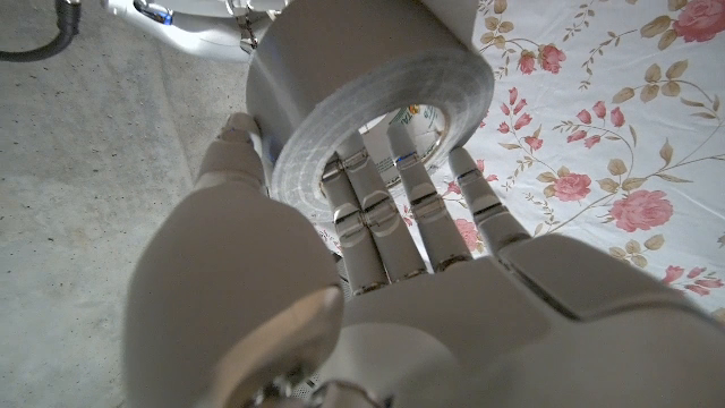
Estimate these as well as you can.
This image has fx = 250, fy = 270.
the spot at pixel (621, 115) camera distance	351 mm
the spot at pixel (99, 210) camera distance	687 mm
depth order the spot at pixel (171, 152) vs the spot at pixel (104, 149) - farther	the spot at pixel (171, 152)
